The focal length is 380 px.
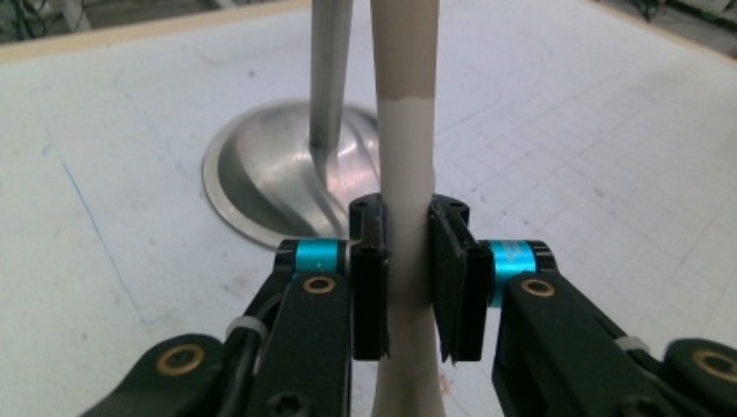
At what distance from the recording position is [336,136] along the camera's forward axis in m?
0.232

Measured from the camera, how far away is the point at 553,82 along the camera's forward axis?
1.227 ft

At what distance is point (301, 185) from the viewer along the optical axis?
0.760 ft

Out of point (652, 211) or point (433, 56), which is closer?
point (433, 56)

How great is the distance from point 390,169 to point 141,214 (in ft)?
0.589

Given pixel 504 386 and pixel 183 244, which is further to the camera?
pixel 183 244

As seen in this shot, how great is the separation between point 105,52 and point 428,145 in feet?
1.107

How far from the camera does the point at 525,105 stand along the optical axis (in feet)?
1.107

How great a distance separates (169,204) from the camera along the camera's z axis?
0.709 ft

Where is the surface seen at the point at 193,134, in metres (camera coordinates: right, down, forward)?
(-0.120, -0.051, 0.257)

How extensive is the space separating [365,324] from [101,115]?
271 mm

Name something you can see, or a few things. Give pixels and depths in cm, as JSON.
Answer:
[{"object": "handle", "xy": [409, 174], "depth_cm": 8.6}]

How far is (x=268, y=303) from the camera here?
0.074 metres

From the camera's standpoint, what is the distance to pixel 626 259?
23.3 cm

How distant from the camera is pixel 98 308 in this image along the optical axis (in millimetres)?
172

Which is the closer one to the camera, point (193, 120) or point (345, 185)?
point (345, 185)

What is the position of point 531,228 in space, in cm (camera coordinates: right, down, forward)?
(10.3, 1.3, 24.0)
